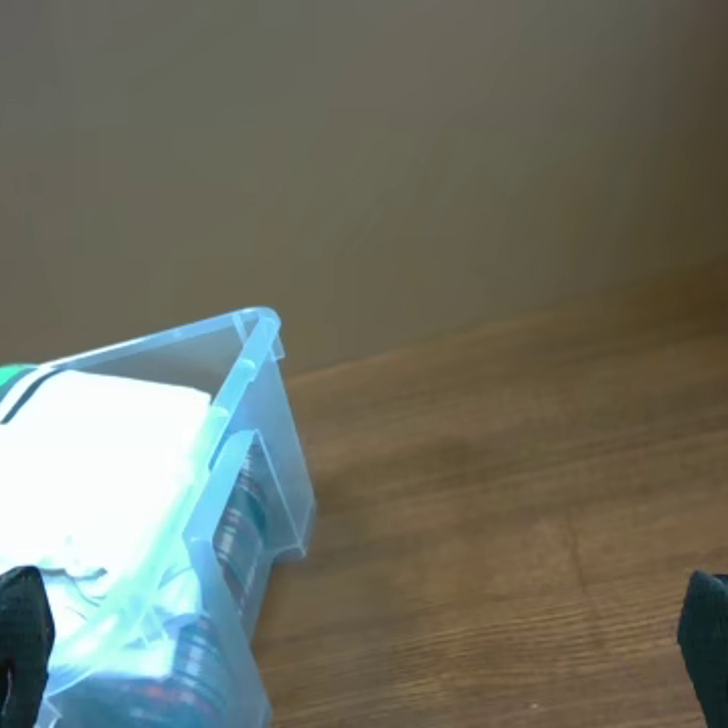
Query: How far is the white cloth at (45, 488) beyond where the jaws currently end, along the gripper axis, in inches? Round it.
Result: Approx. 6 in.
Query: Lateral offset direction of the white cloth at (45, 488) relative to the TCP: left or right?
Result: Left.
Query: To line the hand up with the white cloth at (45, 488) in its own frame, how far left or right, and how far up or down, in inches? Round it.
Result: 6 in to the left / 4 in down.
